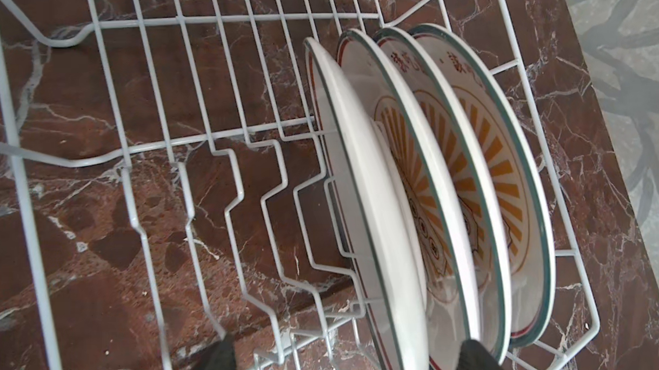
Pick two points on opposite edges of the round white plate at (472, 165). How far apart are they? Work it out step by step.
True span ≈ 12.7 cm
Edges: (406, 32), (506, 318)
Apparent span = √((506 − 406)² + (318 − 32)²) = 303 px
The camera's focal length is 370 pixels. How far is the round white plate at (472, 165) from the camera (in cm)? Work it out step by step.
Depth = focal length × true span / apparent span = 370 × 12.7 / 303 = 15.5 cm
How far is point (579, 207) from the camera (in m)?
0.490
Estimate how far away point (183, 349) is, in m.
0.240
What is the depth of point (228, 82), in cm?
28.7
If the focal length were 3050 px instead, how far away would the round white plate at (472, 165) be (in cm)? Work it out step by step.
Depth = focal length × true span / apparent span = 3050 × 12.7 / 303 = 127.8 cm
